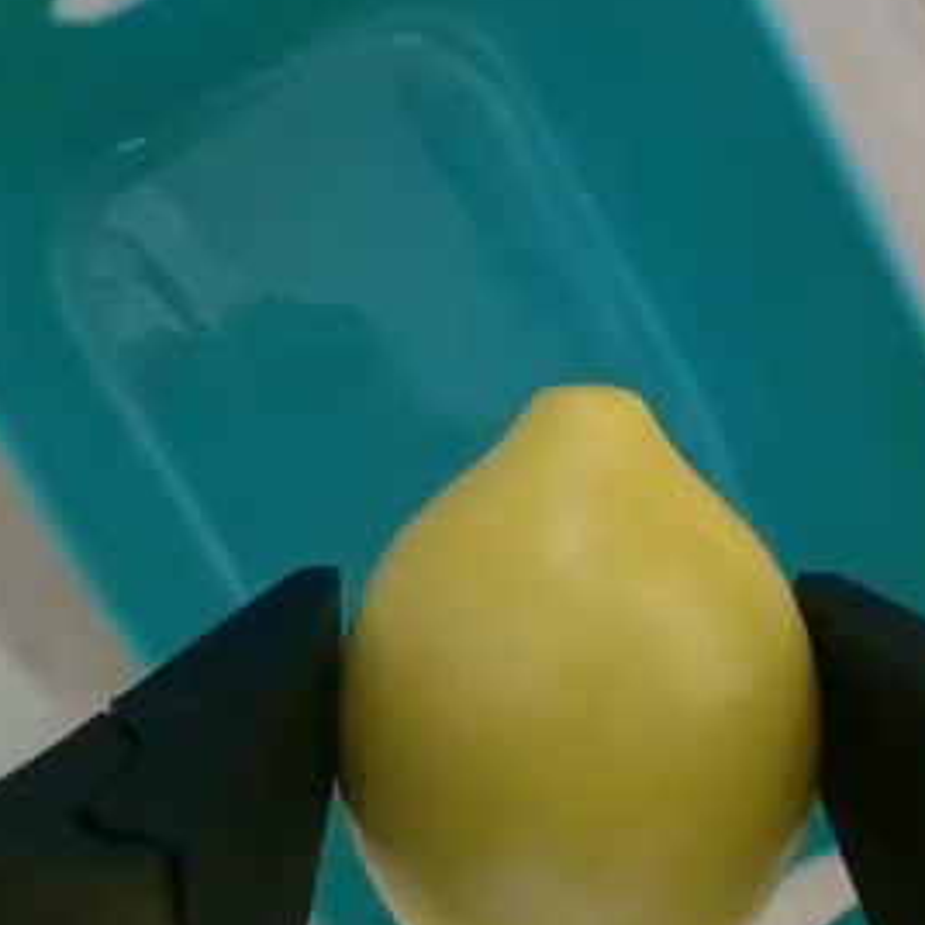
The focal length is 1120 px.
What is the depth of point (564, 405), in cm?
9.9
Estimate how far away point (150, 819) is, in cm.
6.1
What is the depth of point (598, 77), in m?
0.186
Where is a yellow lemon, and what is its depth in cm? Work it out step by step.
Position in the image: (581, 657)
Edge pixels: (403, 531), (742, 923)
Size in the image = √((742 - 403)² + (923 - 531)²) = 518 px
Actual size ≈ 4.2 cm
Depth = focal length × actual size / size in the image = 1120 × 4.2 / 518 = 9.1 cm
